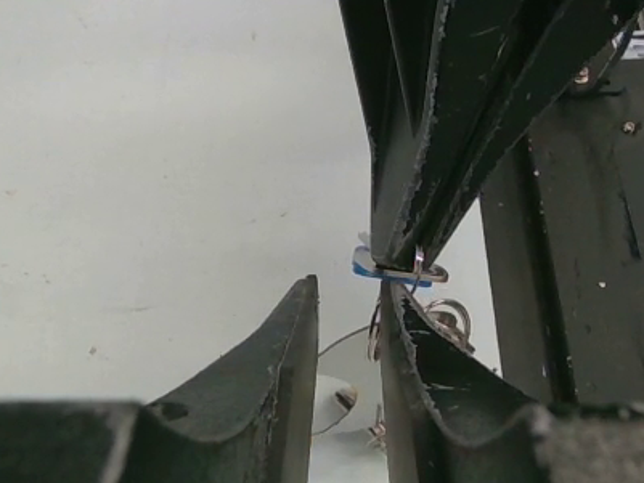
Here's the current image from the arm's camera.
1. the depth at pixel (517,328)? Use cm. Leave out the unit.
39.6
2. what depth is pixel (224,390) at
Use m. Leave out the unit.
0.083
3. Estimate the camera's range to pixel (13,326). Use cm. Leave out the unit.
39.8
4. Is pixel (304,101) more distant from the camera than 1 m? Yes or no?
No
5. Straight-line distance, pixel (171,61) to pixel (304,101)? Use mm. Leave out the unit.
111
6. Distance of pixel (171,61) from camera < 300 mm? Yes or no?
No
